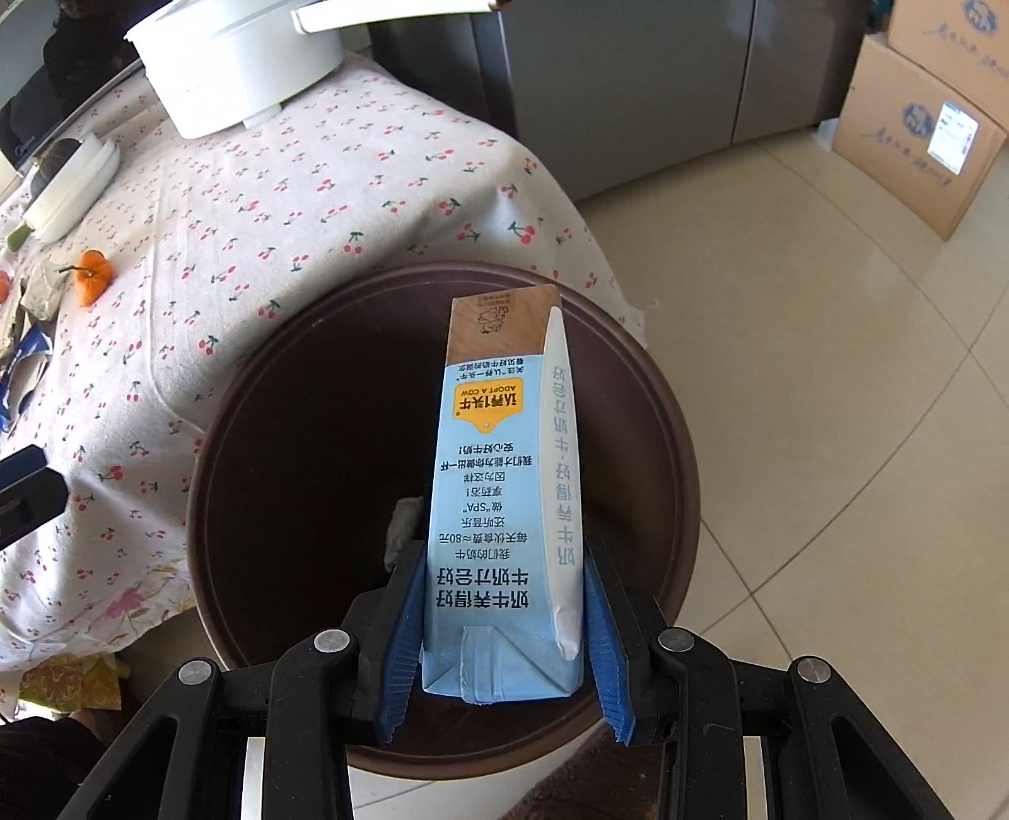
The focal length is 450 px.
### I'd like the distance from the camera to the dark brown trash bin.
6.7 inches

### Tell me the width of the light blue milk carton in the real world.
1.5 inches

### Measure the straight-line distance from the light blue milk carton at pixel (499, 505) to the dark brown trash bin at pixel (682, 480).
3.7 inches

